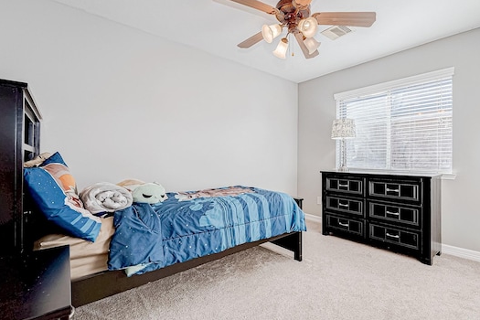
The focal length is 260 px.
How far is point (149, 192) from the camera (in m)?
2.150
